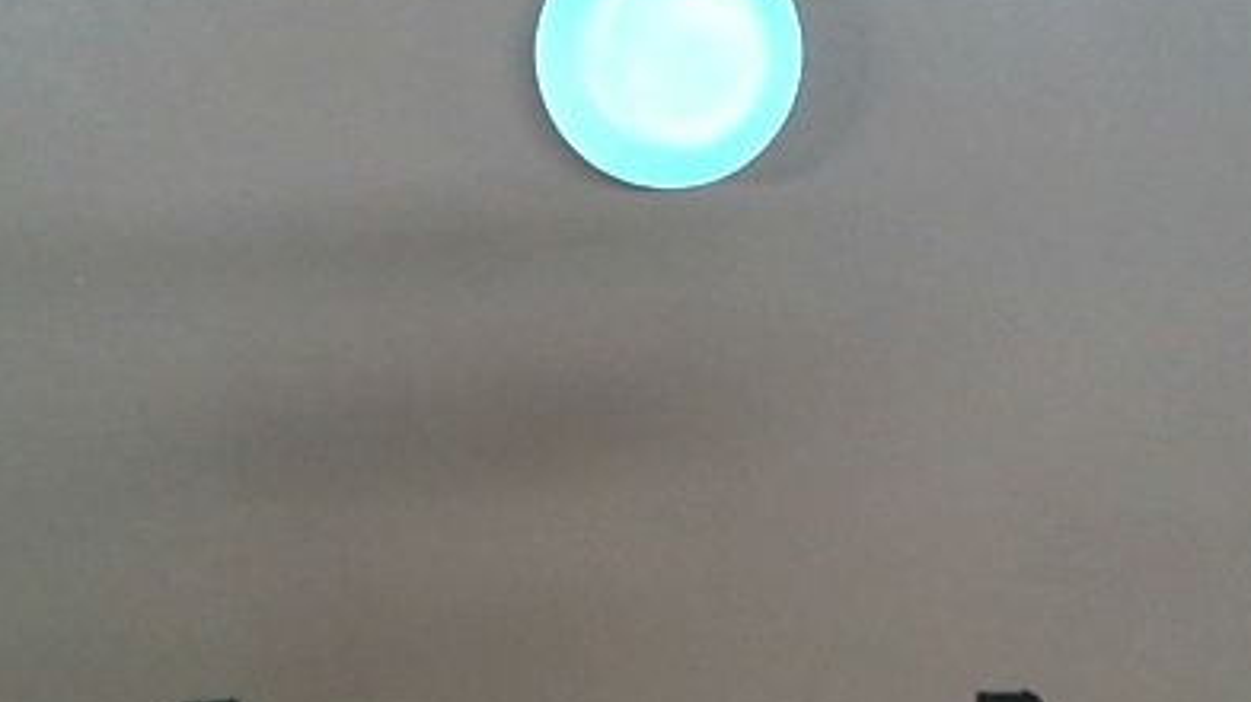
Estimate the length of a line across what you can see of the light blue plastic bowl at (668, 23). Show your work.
Actual size ~ 12.1 cm
Opposite edges: (537, 52), (799, 52)
Size in the image = 799 - 537 = 262 px
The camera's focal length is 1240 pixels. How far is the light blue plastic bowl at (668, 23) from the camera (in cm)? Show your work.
Distance = focal length * actual size / size in the image = 1240 * 12.1 / 262 = 57.3 cm
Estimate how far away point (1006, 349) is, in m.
0.610
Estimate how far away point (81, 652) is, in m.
0.674
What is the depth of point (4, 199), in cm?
62.9
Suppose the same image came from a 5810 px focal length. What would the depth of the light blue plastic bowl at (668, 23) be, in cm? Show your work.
Distance = focal length * actual size / size in the image = 5810 * 12.1 / 262 = 268.3 cm
